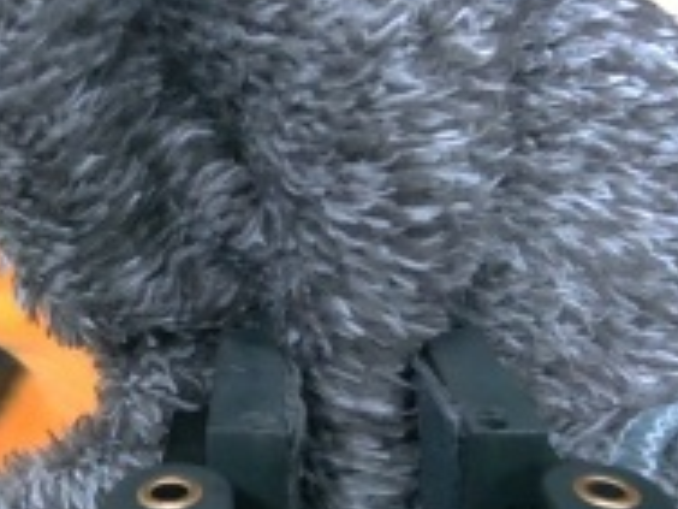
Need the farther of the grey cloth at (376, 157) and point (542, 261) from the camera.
Point (542, 261)
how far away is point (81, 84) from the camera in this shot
About 84 millimetres
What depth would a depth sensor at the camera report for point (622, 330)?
About 112 millimetres
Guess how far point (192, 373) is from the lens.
About 94 millimetres
